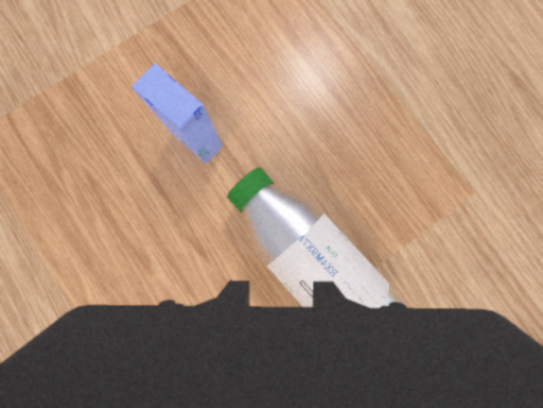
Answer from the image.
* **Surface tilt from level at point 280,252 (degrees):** 32
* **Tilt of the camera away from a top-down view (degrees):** 7
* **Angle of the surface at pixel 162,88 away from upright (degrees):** 90
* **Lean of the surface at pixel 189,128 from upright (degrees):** 1
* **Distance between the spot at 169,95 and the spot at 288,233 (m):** 0.098
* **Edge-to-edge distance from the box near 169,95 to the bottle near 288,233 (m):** 0.034
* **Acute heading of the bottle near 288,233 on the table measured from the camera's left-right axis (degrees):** 48
